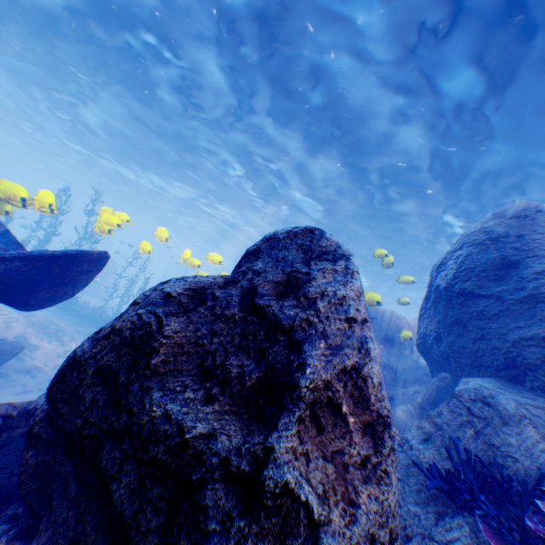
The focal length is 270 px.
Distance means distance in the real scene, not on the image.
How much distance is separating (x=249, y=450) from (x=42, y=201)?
8.57 metres

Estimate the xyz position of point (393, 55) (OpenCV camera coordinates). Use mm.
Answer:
(3549, -6338, 7969)

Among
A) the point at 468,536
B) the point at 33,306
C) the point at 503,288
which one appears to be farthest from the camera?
the point at 33,306

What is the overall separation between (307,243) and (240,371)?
1244 millimetres

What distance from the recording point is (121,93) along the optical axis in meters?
15.1

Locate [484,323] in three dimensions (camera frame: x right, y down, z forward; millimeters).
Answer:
(3819, 911, 4898)

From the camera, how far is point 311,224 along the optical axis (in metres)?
21.6

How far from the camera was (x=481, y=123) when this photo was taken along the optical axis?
29.0ft

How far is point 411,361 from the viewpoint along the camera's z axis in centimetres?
894

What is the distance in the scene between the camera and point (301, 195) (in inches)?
704

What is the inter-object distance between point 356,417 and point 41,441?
2491 mm

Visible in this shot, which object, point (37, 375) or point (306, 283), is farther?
point (37, 375)

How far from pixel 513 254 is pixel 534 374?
2.07 metres

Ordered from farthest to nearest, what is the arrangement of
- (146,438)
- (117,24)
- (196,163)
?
(196,163) > (117,24) > (146,438)

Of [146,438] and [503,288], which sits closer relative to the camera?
[146,438]

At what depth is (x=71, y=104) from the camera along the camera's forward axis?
18.5 metres

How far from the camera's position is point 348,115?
10539 mm

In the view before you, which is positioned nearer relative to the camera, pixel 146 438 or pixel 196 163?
pixel 146 438

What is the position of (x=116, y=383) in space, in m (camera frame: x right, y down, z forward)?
(-0.94, 0.67, 1.64)

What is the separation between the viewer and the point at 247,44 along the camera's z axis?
944 cm

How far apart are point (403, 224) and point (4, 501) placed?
58.8 ft

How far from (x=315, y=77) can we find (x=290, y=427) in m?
11.3

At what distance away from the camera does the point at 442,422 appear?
12.6ft
